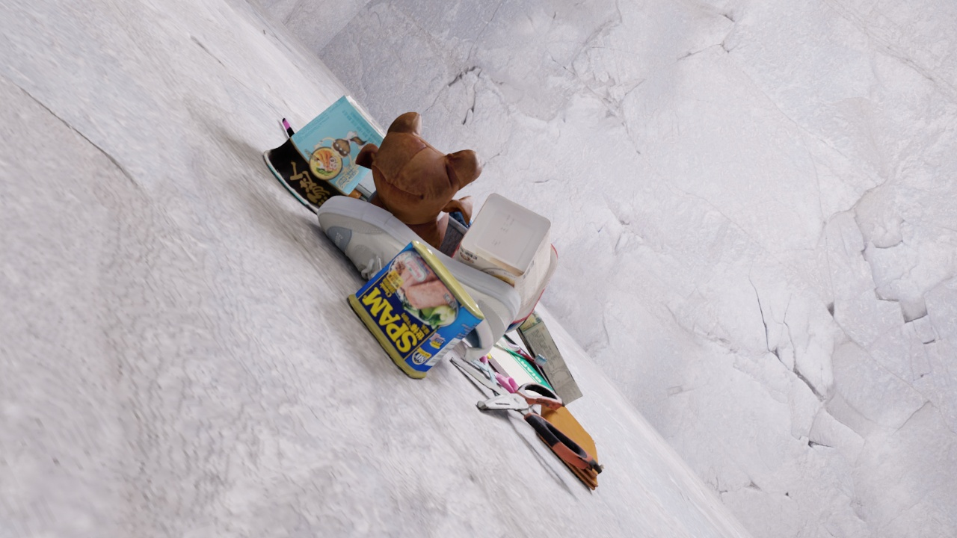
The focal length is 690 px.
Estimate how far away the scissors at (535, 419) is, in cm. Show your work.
Edge pixels: (451, 360), (596, 456)
Physical size parallel to the image plane ≈ 20.7 cm
Apparent size = sqrt((596 - 451)^2 + (456 - 360)^2) = 174 px
Depth = focal length * physical size / apparent size = 690 * 20.7 / 174 = 82.1 cm
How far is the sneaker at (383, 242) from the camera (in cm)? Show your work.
Edge pixels: (332, 197), (502, 336)
Physical size parallel to the image plane ≈ 23.4 cm
Apparent size = sqrt((502 - 332)^2 + (336 - 197)^2) = 220 px
Depth = focal length * physical size / apparent size = 690 * 23.4 / 220 = 73.4 cm
